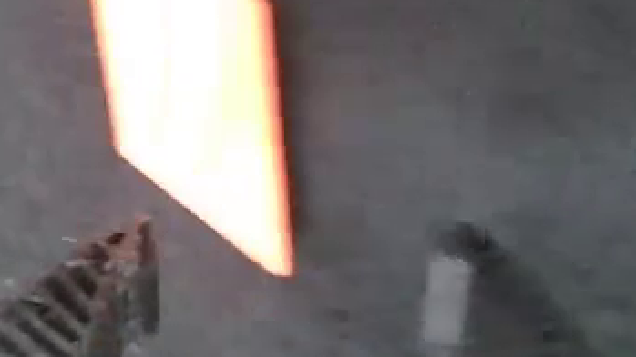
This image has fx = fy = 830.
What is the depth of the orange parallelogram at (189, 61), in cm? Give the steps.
Actual size ≈ 3.0 cm
Edge pixels: (104, 76), (273, 47)
Apparent size = √((273 − 104)² + (76 − 47)²) = 171 px
Distance = focal length × actual size / apparent size = 830 × 3.0 / 171 = 14.6 cm
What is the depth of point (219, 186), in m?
0.148
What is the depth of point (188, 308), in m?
0.160
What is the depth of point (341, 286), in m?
0.155
